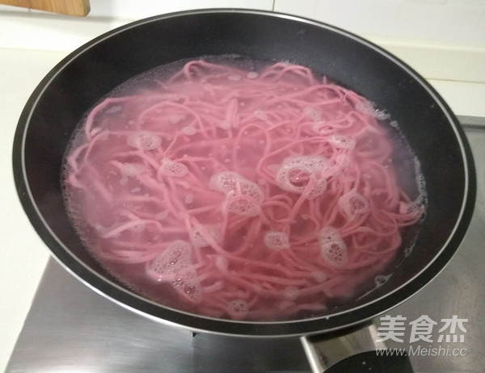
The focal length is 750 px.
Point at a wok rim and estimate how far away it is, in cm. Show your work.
Position in the image: (242, 325)
Edges: (16, 186), (462, 238)
Apparent span = √((462 − 16)² + (238 − 186)²) = 449 px
Physical span ≈ 26.2 cm
Depth = focal length × physical span ÷ apparent span = 750 × 26.2 ÷ 449 = 43.8 cm
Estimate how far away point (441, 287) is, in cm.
56.6
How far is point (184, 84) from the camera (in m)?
0.630
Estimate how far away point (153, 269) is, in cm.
50.9
